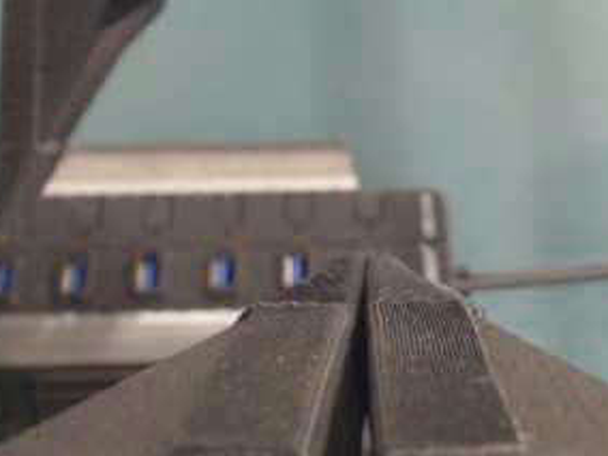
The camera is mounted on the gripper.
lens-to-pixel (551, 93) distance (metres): 0.50
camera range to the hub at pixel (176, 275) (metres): 0.39
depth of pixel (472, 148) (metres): 0.48
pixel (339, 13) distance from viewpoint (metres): 0.53
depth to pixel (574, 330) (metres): 0.42
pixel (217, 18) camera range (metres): 0.53
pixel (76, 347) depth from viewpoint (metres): 0.38
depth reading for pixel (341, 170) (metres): 0.42
